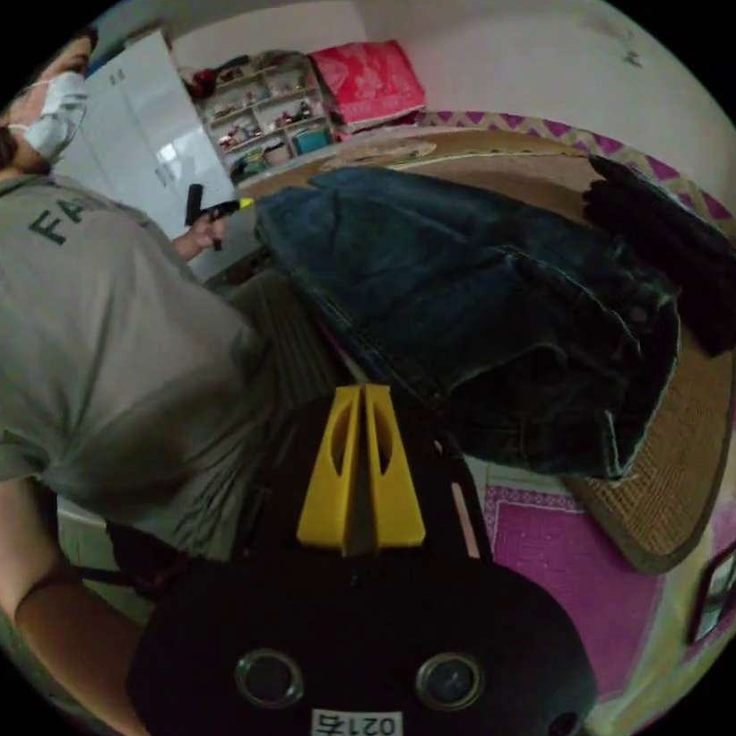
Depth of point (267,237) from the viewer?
~58.7 centimeters
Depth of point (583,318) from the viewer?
~21.6 centimeters
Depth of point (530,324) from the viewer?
~23.7 centimeters
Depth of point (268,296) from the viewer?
~74.1 centimeters
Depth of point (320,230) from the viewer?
~50.4 centimeters
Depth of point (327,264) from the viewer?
~41.3 centimeters
